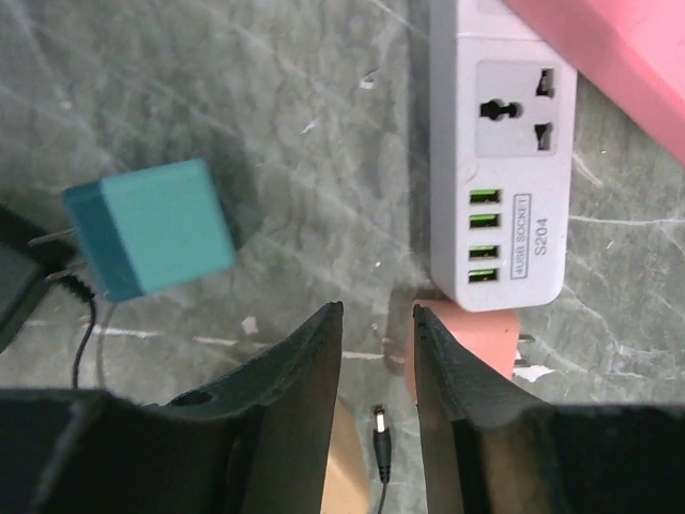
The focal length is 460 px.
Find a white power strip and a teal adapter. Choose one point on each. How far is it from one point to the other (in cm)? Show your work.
White power strip: at (502, 79), depth ≈ 16.7 cm
Teal adapter: at (146, 218), depth ≈ 15.2 cm
Gap across the image ≈ 13.2 cm
Depth gap = 16.7 - 15.2 = 1.5 cm
Straight-line distance = sqrt(gap across the image^2 + depth gap^2) = sqrt(13.2^2 + 1.5^2) = 13.3 cm
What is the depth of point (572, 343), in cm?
23.8
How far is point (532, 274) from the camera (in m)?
0.19
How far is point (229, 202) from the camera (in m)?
0.18
